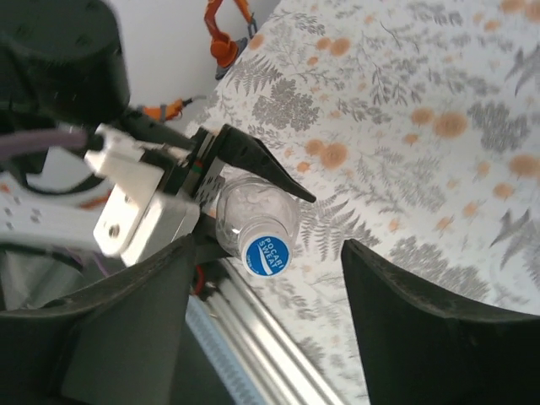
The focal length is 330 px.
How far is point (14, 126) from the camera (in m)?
0.203
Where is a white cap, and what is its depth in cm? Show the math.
Pixel: (265, 249)
Edge pixels: (258, 218), (272, 276)
Size in the image = sqrt((272 - 258)**2 + (276 - 218)**2) = 60 px
Physical size ~ 3.5 cm
Depth = focal length * physical size / size in the image = 330 * 3.5 / 60 = 19.2 cm
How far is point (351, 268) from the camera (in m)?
0.129
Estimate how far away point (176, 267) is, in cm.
11.8
